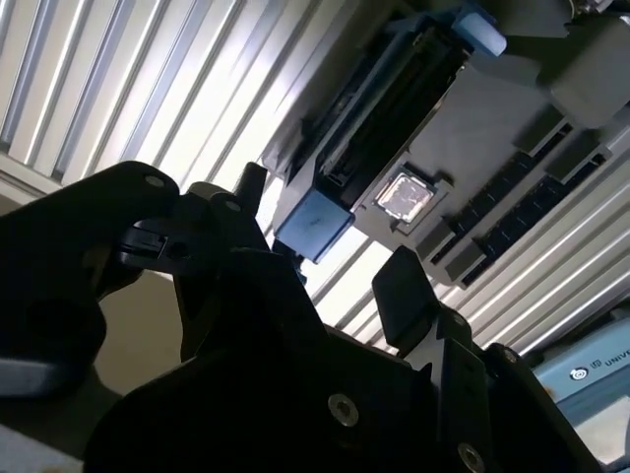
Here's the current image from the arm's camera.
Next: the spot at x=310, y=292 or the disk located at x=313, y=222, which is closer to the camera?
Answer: disk located at x=313, y=222
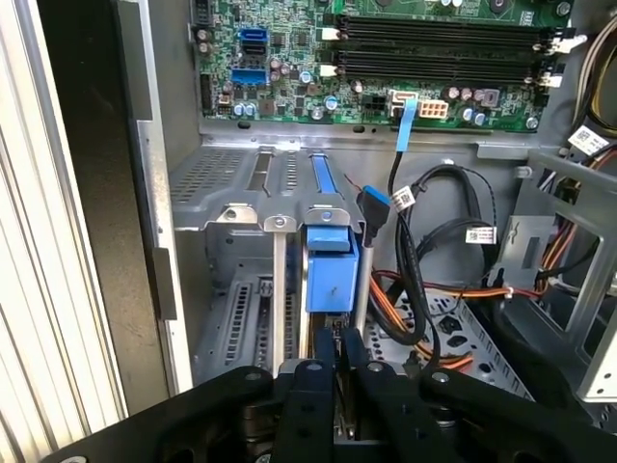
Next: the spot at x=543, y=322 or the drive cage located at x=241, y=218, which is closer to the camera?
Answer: drive cage located at x=241, y=218
